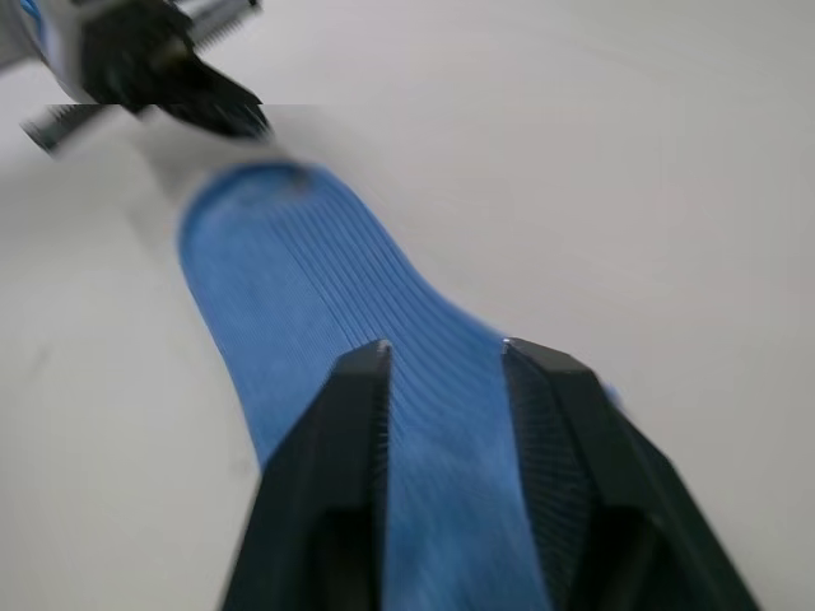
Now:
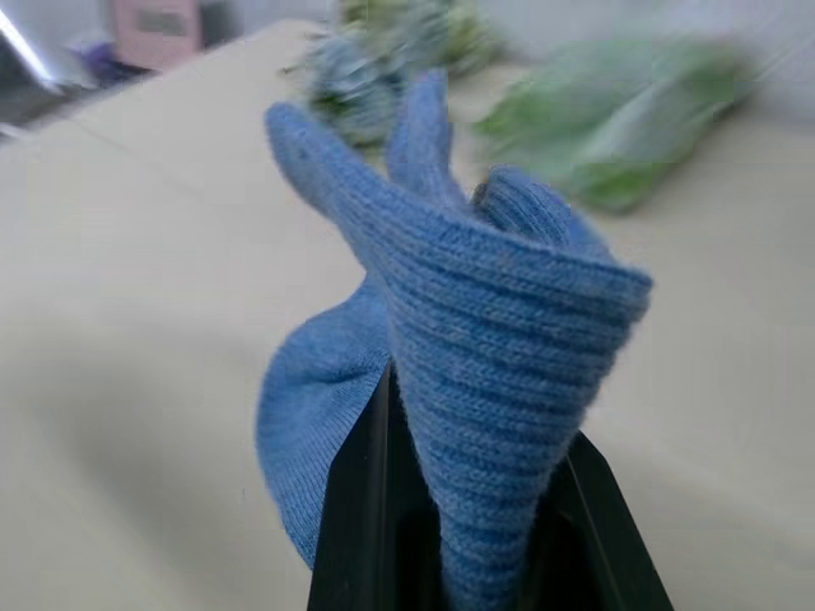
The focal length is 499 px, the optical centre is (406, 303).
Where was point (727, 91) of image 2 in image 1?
out of view
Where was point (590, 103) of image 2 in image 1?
out of view
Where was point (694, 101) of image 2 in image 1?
out of view
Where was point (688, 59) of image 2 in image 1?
out of view
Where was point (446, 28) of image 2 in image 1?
out of view
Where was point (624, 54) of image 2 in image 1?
out of view
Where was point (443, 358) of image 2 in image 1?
moved
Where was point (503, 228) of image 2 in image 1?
moved
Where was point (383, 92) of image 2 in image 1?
out of view
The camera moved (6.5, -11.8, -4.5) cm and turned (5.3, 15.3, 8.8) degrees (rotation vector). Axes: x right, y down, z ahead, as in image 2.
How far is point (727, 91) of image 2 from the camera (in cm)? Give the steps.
In image 1: out of view, so can't triangulate
Depth by eye ≈ 41.5 cm
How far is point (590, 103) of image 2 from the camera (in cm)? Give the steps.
In image 1: out of view, so can't triangulate
Depth by eye ≈ 38.0 cm
